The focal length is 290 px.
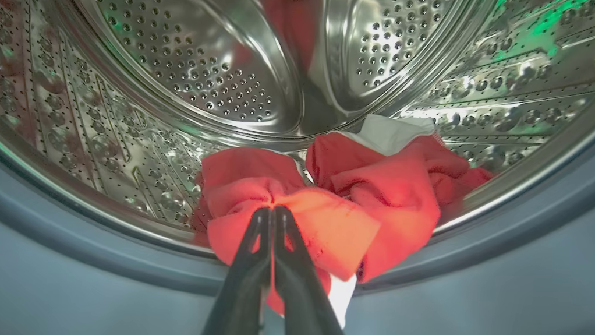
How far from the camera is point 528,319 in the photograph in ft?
0.462

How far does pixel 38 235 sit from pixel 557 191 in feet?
0.875

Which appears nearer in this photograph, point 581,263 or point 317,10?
point 581,263

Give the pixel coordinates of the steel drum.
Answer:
(190, 52)

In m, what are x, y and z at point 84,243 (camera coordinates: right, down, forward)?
(-0.118, 0.042, 0.144)

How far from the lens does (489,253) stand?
6.65 inches

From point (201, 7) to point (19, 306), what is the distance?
331 mm

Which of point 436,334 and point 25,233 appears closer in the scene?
point 25,233

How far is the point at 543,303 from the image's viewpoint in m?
0.140

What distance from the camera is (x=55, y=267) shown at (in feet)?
0.414

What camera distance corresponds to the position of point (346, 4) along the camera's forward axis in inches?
12.78

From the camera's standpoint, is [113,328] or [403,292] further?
[403,292]

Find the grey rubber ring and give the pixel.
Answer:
[15,267]

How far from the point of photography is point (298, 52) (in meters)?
0.361

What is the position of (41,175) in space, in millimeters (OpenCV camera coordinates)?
(-137, 4, 136)

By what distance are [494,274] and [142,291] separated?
19.9 centimetres

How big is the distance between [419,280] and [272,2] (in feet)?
1.036

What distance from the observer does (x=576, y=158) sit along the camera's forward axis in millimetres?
153

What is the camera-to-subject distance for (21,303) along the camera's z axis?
0.105 metres
